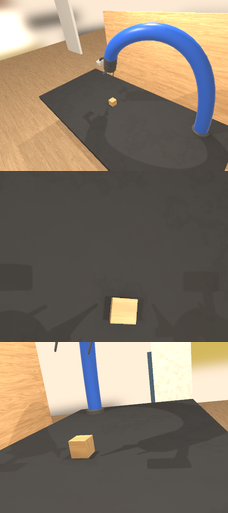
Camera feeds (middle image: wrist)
closer one (the cube at column 124, row 310, point column 88, row 258) - The cube at column 124, row 310.
the cube at column 124, row 310 / point column 98, row 249 distance - 12.7 centimeters.
depth of point column 162, row 189 - 39.4 centimeters.
point column 98, row 249 depth (from camera) - 35.4 centimeters.
straight-line distance point column 63, row 307 to point column 117, row 252 - 13.7 centimeters.
true distance point column 162, row 189 to point column 88, row 258 - 21.1 centimeters.
point column 63, row 307 camera depth - 32.5 centimeters.
